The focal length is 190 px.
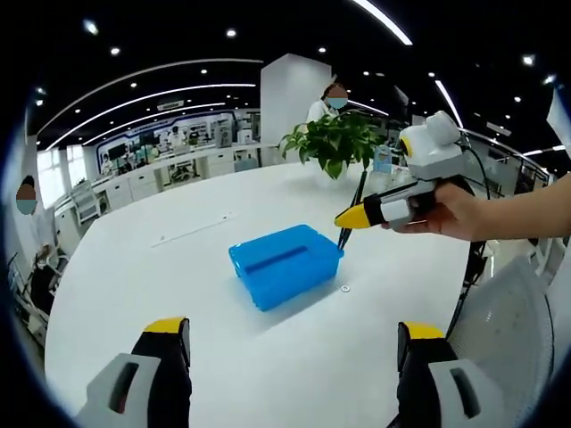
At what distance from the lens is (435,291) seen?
27.6 cm

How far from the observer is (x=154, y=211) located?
0.59 m

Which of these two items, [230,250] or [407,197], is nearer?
[407,197]

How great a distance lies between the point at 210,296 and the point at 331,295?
20.5 cm

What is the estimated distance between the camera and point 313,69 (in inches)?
89.51

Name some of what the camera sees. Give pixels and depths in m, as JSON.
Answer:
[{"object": "loose washer", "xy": [345, 287], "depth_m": 0.307}, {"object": "bench", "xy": [268, 358], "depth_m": 0.198}]

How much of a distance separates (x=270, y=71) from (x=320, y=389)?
3764 mm

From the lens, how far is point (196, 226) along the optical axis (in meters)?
0.49

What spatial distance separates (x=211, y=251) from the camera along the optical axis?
0.39m

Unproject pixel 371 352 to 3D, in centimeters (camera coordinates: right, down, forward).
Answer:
(10.2, 16.4, 19.8)

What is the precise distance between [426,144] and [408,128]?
0.03 meters

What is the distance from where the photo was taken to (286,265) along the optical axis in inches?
13.90

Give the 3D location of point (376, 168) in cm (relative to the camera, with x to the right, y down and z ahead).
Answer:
(32.7, -25.3, 68.6)

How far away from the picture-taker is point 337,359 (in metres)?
0.20

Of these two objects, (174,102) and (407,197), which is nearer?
(407,197)

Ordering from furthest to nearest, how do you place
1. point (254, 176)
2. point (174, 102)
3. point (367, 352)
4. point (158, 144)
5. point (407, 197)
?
point (158, 144) > point (174, 102) > point (254, 176) > point (367, 352) > point (407, 197)

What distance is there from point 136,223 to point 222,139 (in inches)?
110.75

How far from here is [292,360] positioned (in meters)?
0.20
